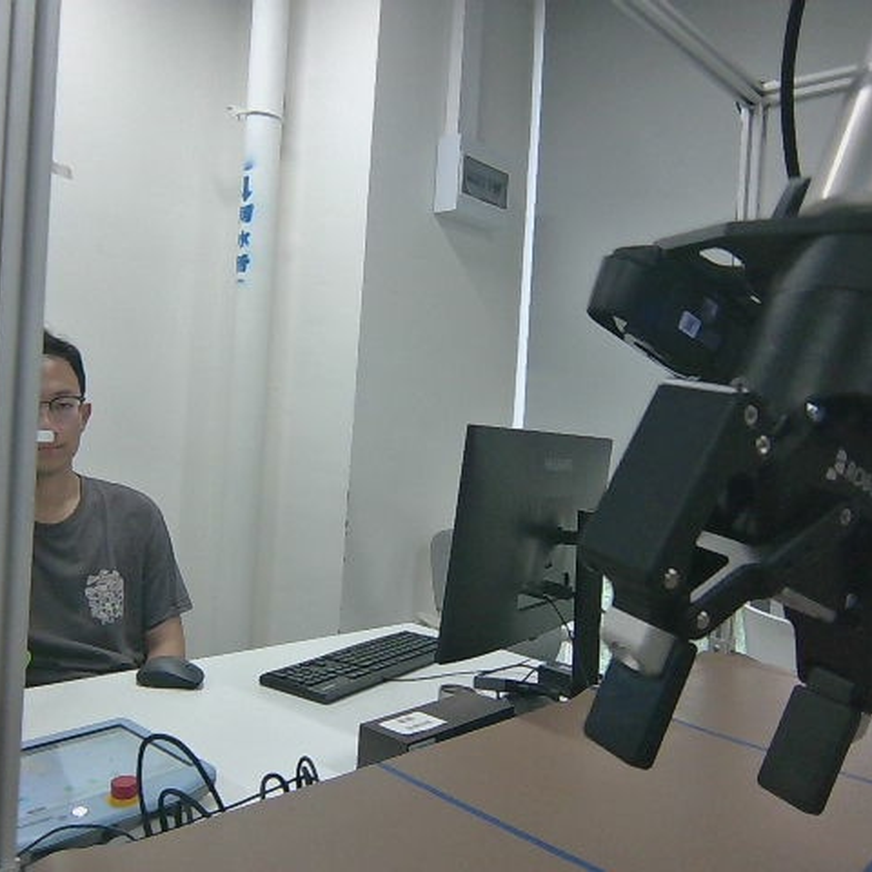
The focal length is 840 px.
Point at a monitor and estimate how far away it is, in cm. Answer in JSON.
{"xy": [531, 482], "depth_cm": 118.3}
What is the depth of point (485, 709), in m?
1.153
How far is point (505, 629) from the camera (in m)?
1.173
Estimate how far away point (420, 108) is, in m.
2.590
